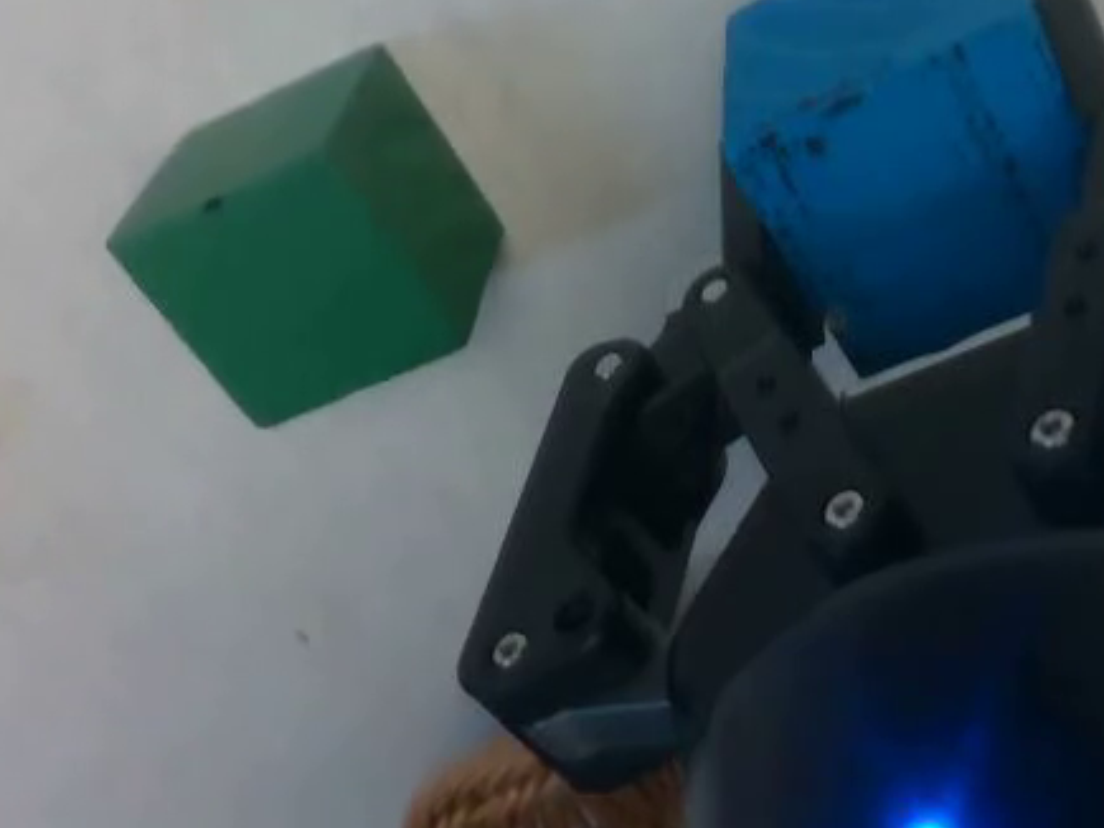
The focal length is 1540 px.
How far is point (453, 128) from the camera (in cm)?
33.1
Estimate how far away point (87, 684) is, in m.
0.425
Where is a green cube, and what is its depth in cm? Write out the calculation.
Location: (315, 240)
Opposite edges: (182, 335), (452, 154)
Size in the image = √((452 − 182)² + (335 − 154)²) = 325 px
Physical size ≈ 6.6 cm
Distance from the camera = focal length × physical size ÷ size in the image = 1540 × 6.6 ÷ 325 = 31.3 cm
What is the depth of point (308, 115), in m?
0.300
